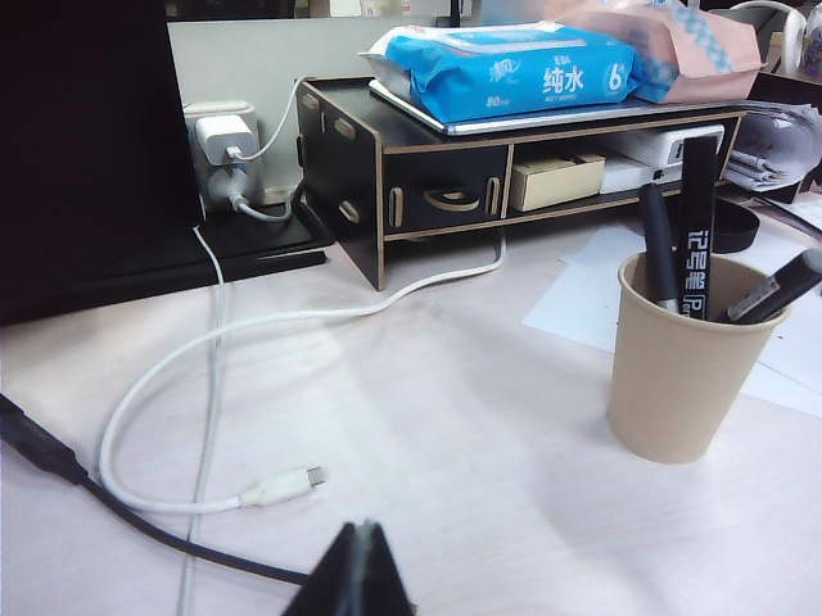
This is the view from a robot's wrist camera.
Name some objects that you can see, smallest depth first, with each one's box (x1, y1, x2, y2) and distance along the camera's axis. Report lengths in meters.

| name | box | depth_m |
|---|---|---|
| black marker pen | [719, 248, 822, 325] | 0.226 |
| white USB cable | [99, 235, 506, 515] | 0.269 |
| beige paper cup | [608, 254, 787, 463] | 0.273 |
| black marker pen | [677, 136, 717, 320] | 0.280 |
| black marker pen | [638, 184, 678, 313] | 0.288 |
| black monitor | [0, 0, 202, 321] | 0.329 |
| black desk organizer | [297, 77, 744, 290] | 0.397 |
| blue wet wipes pack | [365, 22, 634, 122] | 0.399 |
| white paper sheet | [523, 226, 822, 417] | 0.435 |
| pink tissue pack | [546, 0, 762, 103] | 0.467 |
| beige cardboard box | [509, 154, 605, 212] | 0.470 |
| white power adapter | [195, 114, 257, 166] | 0.492 |
| white box | [595, 124, 724, 169] | 0.508 |
| white box | [600, 153, 682, 194] | 0.514 |
| white power adapter | [208, 167, 249, 208] | 0.528 |

